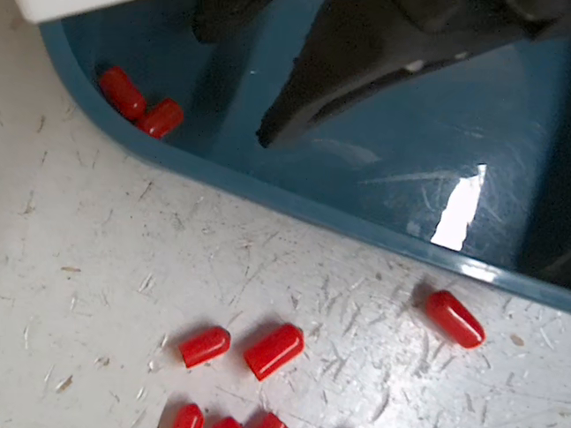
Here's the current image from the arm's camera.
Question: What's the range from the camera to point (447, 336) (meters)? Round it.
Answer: 0.25 m

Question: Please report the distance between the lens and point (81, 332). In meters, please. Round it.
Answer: 0.20 m

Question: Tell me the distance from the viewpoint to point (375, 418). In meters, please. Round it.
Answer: 0.23 m

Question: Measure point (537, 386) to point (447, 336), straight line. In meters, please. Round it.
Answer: 0.04 m

